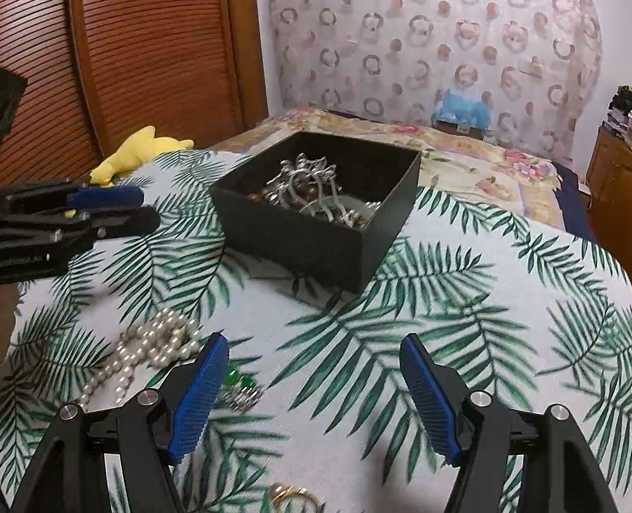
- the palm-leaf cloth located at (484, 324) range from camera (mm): 169
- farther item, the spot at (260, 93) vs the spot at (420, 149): spot at (260, 93)
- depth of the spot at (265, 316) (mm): 190
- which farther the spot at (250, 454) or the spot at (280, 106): spot at (280, 106)
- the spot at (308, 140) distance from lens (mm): 282
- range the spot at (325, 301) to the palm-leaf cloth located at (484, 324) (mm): 110
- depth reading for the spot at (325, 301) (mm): 197
